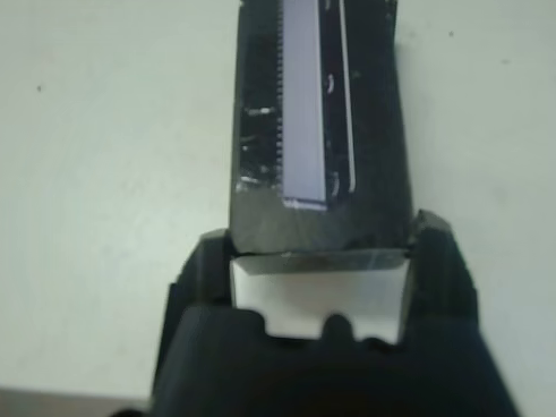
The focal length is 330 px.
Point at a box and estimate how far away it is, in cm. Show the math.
Location: (322, 189)
Endpoints: (234, 126), (402, 126)
Size in pixels = 402 − 234 = 168 px
Physical size ≈ 5.3 cm
Depth = focal length × physical size / size in pixels = 330 × 5.3 / 168 = 10.4 cm
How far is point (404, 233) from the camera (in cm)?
9.4
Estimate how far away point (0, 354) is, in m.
0.127
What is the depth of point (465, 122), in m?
0.159
